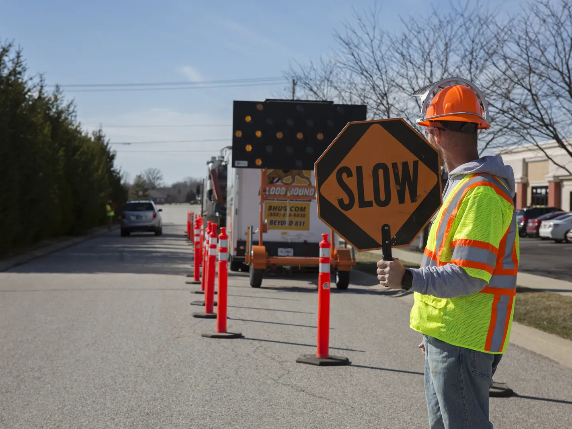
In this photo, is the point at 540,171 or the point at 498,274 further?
the point at 540,171

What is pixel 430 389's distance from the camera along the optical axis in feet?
10.2

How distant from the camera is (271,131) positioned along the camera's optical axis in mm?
13755

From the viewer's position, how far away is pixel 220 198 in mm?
24125

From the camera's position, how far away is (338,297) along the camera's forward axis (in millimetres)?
13470

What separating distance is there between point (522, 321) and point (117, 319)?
229 inches

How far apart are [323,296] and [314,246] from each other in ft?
25.5

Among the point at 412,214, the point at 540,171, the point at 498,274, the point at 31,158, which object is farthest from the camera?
the point at 540,171

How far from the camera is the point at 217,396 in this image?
6.02 meters

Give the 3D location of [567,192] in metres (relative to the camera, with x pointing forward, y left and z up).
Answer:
(52.77, -21.10, 1.66)

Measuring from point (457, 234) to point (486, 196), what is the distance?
0.63 feet

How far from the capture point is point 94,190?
39.5 meters

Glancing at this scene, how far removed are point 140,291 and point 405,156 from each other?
1056 cm

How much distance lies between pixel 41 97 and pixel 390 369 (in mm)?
27058

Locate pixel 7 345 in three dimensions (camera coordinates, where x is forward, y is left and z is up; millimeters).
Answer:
(7976, 3197, -1507)

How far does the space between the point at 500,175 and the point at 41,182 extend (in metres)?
23.1

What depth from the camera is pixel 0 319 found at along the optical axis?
9807 millimetres

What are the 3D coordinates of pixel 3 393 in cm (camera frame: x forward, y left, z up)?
(600, 244, -154)

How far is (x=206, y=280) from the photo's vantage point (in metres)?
11.1

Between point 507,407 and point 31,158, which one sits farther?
point 31,158

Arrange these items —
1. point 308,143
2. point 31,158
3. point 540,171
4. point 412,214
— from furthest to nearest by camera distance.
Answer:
point 540,171, point 31,158, point 308,143, point 412,214

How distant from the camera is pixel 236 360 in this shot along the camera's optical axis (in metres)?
7.56

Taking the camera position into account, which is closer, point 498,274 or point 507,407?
point 498,274
